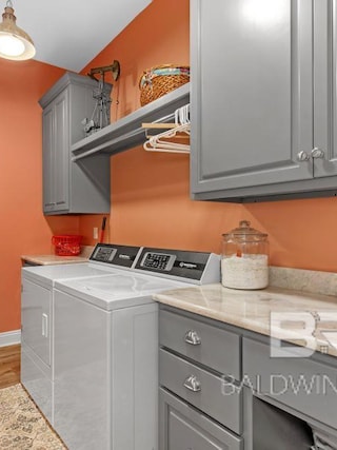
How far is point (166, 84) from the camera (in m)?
1.773
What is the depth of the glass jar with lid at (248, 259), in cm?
153.1
